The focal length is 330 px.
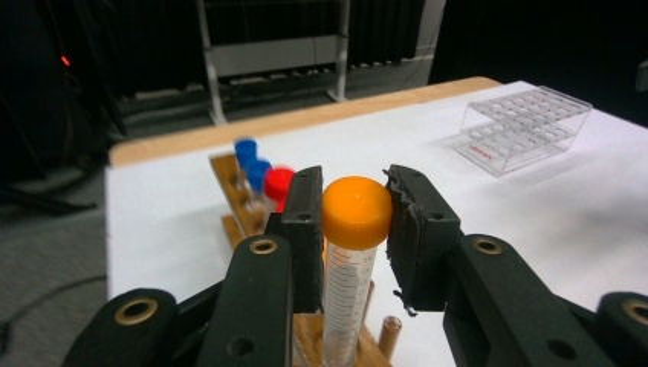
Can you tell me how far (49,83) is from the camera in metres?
1.132

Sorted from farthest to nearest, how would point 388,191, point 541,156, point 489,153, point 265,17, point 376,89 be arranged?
1. point 376,89
2. point 265,17
3. point 541,156
4. point 489,153
5. point 388,191

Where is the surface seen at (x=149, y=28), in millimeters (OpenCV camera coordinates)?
(-980, -872, 1844)

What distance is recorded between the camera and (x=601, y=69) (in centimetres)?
97.1

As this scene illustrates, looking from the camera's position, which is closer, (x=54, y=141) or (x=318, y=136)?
(x=318, y=136)

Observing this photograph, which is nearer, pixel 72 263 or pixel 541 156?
pixel 541 156

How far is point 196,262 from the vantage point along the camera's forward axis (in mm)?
305

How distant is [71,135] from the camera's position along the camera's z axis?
1229 mm

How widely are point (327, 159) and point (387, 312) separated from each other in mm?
230

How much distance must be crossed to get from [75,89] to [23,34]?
28.0cm

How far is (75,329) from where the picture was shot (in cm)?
88.9

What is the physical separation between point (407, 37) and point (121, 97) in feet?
6.769

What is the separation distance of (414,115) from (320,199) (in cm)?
51.8

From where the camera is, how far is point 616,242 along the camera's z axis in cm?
34.5

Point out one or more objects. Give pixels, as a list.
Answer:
- clear plastic tube rack (528, 127)
- clear graduated tube (344, 291)

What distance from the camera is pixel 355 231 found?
87 millimetres

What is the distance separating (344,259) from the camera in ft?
0.313

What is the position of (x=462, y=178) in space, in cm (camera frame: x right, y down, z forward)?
(17.9, -0.8, 42.8)
